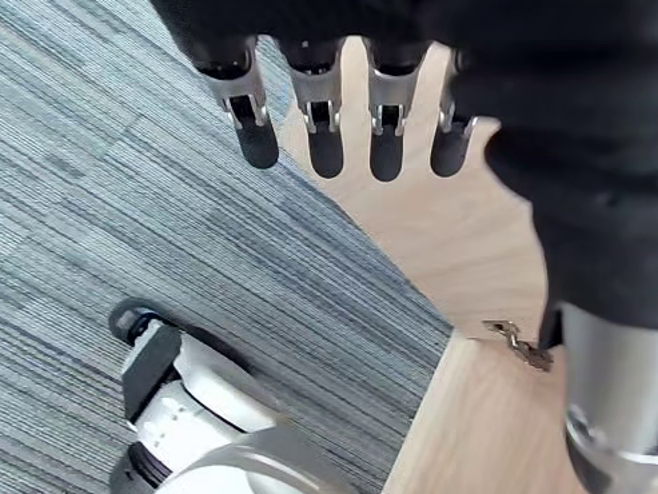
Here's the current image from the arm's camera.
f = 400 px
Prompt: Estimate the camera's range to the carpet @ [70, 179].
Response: 569 millimetres.

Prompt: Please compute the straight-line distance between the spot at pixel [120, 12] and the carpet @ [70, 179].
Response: Somewhere around 257 millimetres.

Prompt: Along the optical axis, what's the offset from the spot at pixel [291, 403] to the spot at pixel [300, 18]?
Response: Depth difference is -525 millimetres.

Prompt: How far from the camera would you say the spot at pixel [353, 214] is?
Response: Around 594 millimetres.

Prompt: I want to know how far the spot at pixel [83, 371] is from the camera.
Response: Estimated at 540 millimetres.

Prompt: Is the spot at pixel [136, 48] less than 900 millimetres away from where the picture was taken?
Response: Yes

